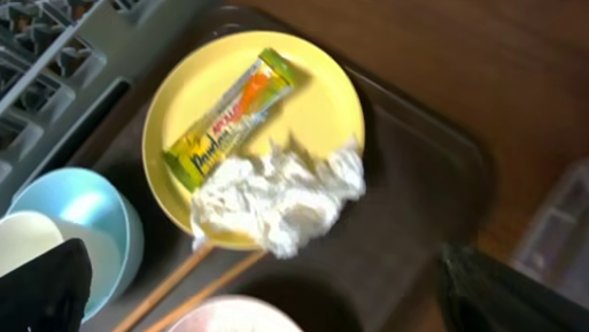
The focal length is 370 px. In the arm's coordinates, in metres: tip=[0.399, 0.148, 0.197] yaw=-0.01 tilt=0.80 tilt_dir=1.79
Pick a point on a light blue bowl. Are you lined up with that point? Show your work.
Light blue bowl: at (71, 194)
Spot straight below the gripper: (314, 270)
Offset right in the image ≈ -0.203 m
Offset up in the image ≈ 0.058 m
Image right, in the arm's axes = (cos(yaw), sin(yaw)) = (cos(-0.01), sin(-0.01)) = (1.000, -0.010)
Image up, in the arm's axes = (-sin(yaw), cos(yaw)) = (0.010, 1.000)
Move = offset right · image right + offset up · image up = -0.203 · (1.000, -0.010) + 0.058 · (0.010, 1.000) = (-0.202, 0.060) m
New position = tip + move = (0.399, 0.148) + (-0.202, 0.060) = (0.197, 0.208) m
Distance to move = √((-0.202)² + 0.060²) = 0.211 m
Lined up (within 0.02 m)? 0.211 ≥ 0.02, so no
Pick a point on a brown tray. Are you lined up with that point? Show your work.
Brown tray: at (340, 286)
Spot straight below the gripper: (314, 270)
Offset right in the image ≈ 0.018 m
Offset up in the image ≈ -0.012 m
Image right, in the arm's axes = (cos(yaw), sin(yaw)) = (cos(-0.01), sin(-0.01)) = (1.000, -0.010)
Image up, in the arm's axes = (-sin(yaw), cos(yaw)) = (0.010, 1.000)
Move = offset right · image right + offset up · image up = 0.018 · (1.000, -0.010) + (-0.012) · (0.010, 1.000) = (0.018, -0.012) m
New position = tip + move = (0.399, 0.148) + (0.018, -0.012) = (0.417, 0.136) m
Distance to move = √(0.018² + (-0.012)²) = 0.022 m
Lined up (within 0.02 m)? 0.022 ≥ 0.02, so no
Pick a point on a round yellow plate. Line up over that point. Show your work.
Round yellow plate: at (317, 116)
Spot straight below the gripper: (314, 270)
Offset right in the image ≈ 0.009 m
Offset up in the image ≈ 0.119 m
Image right, in the arm's axes = (cos(yaw), sin(yaw)) = (cos(-0.01), sin(-0.01)) = (1.000, -0.010)
Image up, in the arm's axes = (-sin(yaw), cos(yaw)) = (0.010, 1.000)
Move = offset right · image right + offset up · image up = 0.009 · (1.000, -0.010) + 0.119 · (0.010, 1.000) = (0.010, 0.119) m
New position = tip + move = (0.399, 0.148) + (0.010, 0.119) = (0.409, 0.267) m
Distance to move = √(0.010² + 0.119²) = 0.119 m
Already lined up (within 0.02 m)? 0.119 ≥ 0.02, so no
